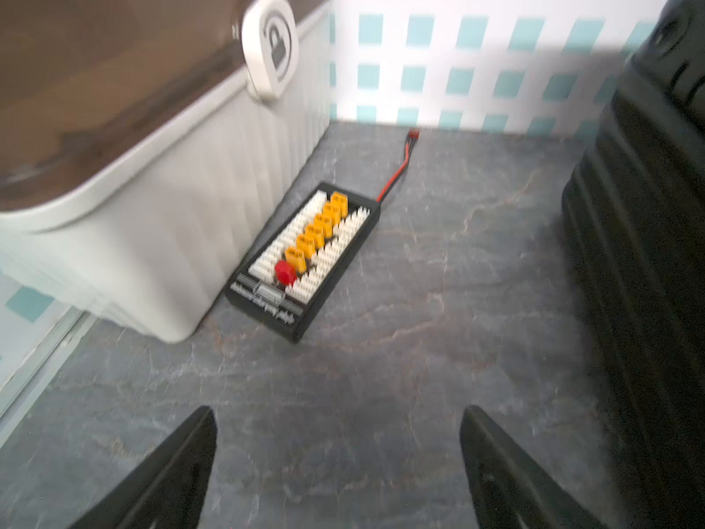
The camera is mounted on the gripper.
At which pixel can you see the parallel charging board, and how far away, in cm? (304, 262), 23.3 cm
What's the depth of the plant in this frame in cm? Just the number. Not in view.
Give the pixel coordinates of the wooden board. Not in view.
